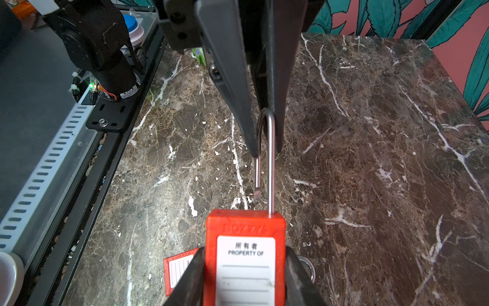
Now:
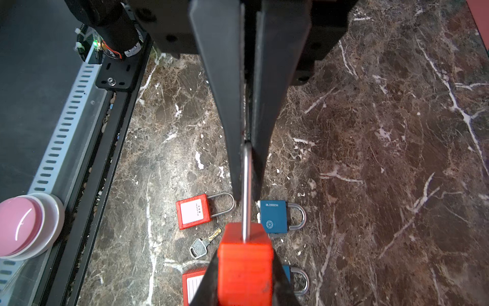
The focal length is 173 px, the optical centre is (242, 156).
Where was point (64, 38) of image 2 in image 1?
[60, 81]
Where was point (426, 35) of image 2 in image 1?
[406, 82]
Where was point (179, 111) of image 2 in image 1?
[172, 152]
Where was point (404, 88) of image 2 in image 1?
[395, 128]
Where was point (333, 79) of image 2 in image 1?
[327, 120]
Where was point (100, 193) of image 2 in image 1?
[73, 248]
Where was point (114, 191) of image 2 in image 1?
[91, 246]
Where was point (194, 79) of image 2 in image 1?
[190, 120]
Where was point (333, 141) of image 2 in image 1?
[334, 182]
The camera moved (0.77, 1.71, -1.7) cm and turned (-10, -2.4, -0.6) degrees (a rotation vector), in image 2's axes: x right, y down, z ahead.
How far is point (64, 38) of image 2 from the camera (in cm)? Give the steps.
Match in image 1: (60, 81)
Lens distortion: small, but non-square pixels can throw off triangulation
Estimated depth ~ 36.8 cm
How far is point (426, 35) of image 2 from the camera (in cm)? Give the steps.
Match in image 1: (406, 82)
Lens distortion: small, but non-square pixels can throw off triangulation
Estimated depth ~ 37.3 cm
